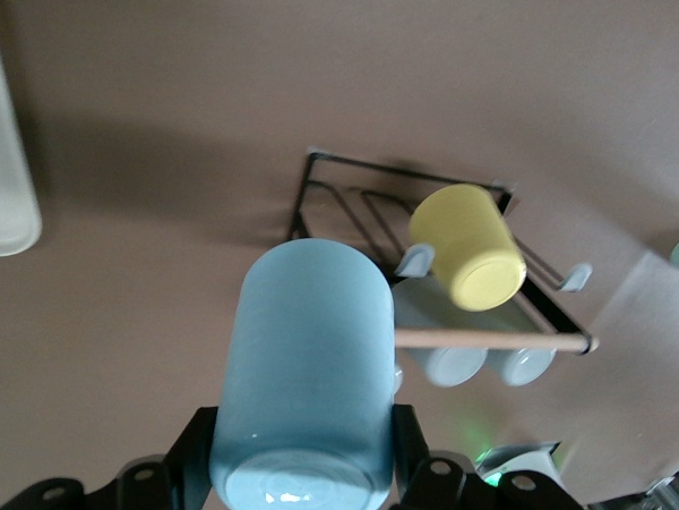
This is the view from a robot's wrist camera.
Between the spot at pixel column 5, row 405 and the spot at pixel column 543, row 459, the one more in the foreground is the spot at pixel column 5, row 405.
Judging by eye, the spot at pixel column 9, row 158 is 32.9 centimeters from the camera.
The spot at pixel column 325, row 508 has a depth from the camera of 12.6 centimeters.
